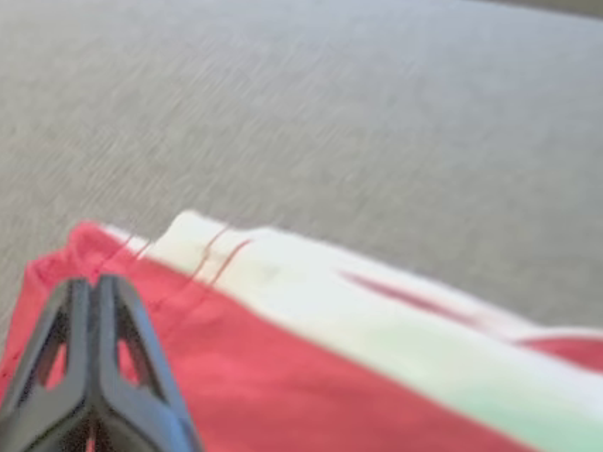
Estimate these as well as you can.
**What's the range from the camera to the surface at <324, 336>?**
14.3 cm.

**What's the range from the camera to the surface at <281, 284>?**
15.1 cm.

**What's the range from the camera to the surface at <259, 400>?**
13.6 cm.

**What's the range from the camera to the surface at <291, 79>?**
26.9 cm.

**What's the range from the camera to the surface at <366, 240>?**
21.0 cm.

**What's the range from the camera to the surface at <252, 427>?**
13.4 cm.

